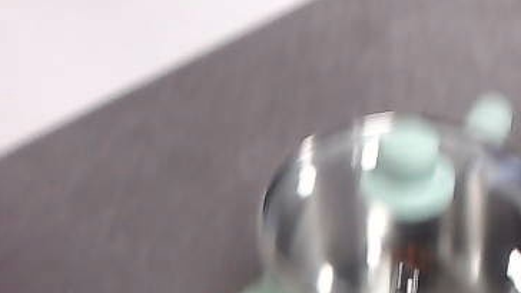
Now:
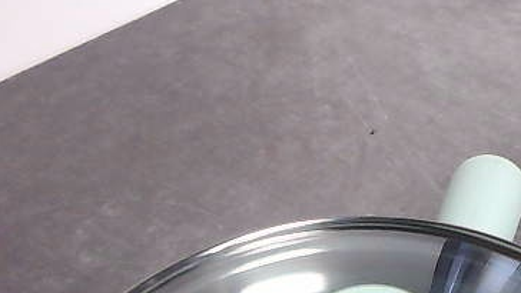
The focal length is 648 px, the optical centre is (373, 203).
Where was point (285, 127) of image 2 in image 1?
[372, 94]
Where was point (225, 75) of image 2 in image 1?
[331, 57]
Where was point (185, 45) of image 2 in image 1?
[302, 36]
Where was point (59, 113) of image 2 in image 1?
[221, 81]
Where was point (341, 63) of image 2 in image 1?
[414, 50]
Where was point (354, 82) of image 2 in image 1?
[422, 64]
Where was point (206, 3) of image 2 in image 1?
[317, 5]
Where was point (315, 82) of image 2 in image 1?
[394, 63]
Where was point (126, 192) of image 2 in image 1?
[269, 131]
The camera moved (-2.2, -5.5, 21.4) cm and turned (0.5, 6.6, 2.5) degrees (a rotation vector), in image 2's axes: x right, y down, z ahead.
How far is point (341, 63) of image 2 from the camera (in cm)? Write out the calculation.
In image 1: (414, 50)
Lens distortion: small
With the camera's turn undone = (414, 50) rotated by (-0.5, -6.6, -2.5) degrees = (333, 56)
Disparity in x = 333 - 341 = -8 px, too small to triangulate
Depth by eye ≈ 58.0 cm
